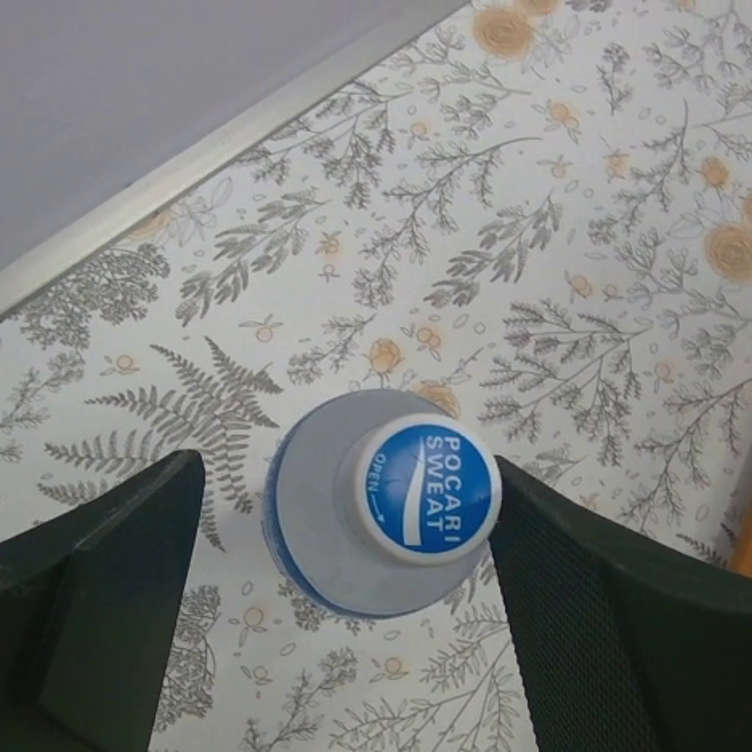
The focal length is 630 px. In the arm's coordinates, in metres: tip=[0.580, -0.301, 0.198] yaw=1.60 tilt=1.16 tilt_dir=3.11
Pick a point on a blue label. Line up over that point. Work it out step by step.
Blue label: pixel (428, 480)
Spot straight below the gripper: (337, 466)
Gap right in the image ≈ 0.013 m
Gap up in the image ≈ -0.007 m
Image right, in the arm's axes = (cos(yaw), sin(yaw)) = (cos(1.60), sin(1.60)) = (-0.029, 1.000)
Image up, in the arm's axes = (-sin(yaw), cos(yaw)) = (-1.000, -0.029)
Move = gap right × image right + gap up × image up = 0.013 × (-0.029, 1.000) + (-0.007) × (-1.000, -0.029) = (0.007, 0.013) m
Goal = tip + move = (0.580, -0.301) + (0.007, 0.013) = (0.587, -0.288) m
Length of the move = √(0.007² + 0.013²) = 0.015 m
Lined up to begin with (within 0.02 m)? 0.015 < 0.02, so yes
